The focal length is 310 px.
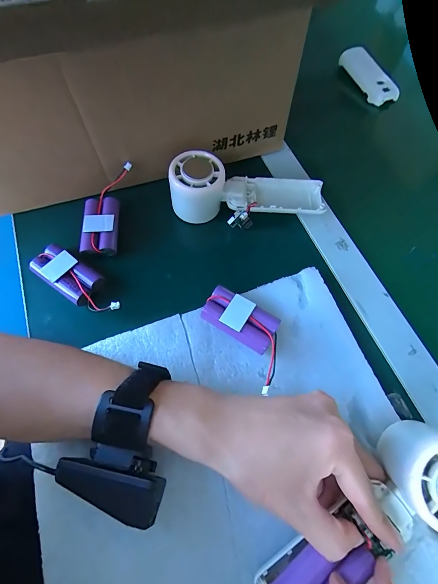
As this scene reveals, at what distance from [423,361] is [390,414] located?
0.066 m

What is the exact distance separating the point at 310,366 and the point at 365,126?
0.660 m

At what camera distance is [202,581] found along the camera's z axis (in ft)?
0.711

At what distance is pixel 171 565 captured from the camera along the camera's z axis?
219 mm

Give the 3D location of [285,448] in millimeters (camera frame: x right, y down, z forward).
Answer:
(40, 93, 187)

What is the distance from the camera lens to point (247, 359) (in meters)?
0.274

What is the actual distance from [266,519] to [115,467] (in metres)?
0.116

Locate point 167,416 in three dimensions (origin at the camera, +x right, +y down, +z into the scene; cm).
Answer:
(-3.3, 7.9, 19.9)

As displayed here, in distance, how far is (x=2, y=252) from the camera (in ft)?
4.129

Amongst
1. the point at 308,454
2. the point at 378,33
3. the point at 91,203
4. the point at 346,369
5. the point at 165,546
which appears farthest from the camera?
the point at 378,33

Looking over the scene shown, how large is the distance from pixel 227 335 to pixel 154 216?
0.156m

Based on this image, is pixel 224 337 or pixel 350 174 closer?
pixel 224 337

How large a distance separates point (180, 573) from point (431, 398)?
24.2 cm

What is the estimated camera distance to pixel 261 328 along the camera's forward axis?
267 millimetres

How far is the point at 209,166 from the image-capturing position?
0.312 metres

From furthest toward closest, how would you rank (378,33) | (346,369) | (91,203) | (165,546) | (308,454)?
(378,33), (91,203), (346,369), (165,546), (308,454)

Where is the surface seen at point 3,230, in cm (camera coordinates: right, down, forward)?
(-85.4, -24.8, 120.9)

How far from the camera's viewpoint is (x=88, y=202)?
12.93 inches

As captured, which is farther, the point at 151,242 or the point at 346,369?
the point at 151,242

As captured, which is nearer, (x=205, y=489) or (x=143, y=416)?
(x=143, y=416)

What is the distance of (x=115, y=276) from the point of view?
32.2 cm

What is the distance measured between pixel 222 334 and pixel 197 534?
0.146 m

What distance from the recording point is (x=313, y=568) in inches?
7.87
